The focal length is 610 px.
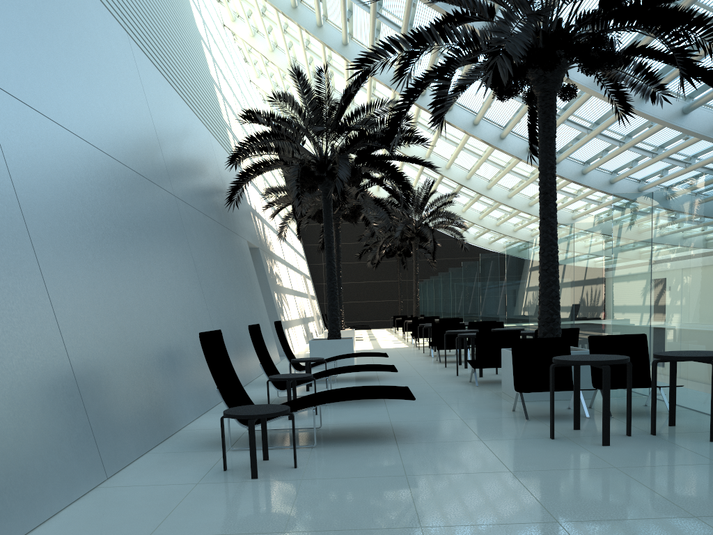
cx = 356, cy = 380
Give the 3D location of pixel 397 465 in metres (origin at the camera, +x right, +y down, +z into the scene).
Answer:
(0.35, 0.71, 5.08)

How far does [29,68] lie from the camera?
5572mm

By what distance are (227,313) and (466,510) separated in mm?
8178

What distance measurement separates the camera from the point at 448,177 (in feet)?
83.6

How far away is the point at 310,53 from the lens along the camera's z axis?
72.4ft

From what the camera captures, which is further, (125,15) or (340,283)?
(340,283)

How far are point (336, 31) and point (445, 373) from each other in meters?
13.1

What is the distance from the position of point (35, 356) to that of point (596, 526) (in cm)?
397

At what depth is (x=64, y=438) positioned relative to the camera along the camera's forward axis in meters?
4.51

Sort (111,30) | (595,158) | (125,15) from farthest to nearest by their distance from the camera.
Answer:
(595,158)
(125,15)
(111,30)

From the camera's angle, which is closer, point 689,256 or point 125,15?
point 689,256

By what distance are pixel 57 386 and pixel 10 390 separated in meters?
0.60

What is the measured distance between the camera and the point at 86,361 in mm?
5181

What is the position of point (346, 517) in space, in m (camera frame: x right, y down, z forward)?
(-0.06, 0.87, 3.87)

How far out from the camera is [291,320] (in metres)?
21.1

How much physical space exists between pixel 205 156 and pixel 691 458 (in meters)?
11.5

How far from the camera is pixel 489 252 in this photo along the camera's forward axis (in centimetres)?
3821

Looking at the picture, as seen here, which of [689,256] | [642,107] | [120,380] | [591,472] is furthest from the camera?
[642,107]

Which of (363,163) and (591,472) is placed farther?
(363,163)

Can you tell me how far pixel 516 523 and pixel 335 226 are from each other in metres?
17.1

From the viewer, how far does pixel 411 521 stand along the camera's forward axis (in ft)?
12.3

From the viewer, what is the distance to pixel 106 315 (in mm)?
5846

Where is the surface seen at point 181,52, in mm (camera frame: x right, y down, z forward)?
(-3904, -7307, 13533)
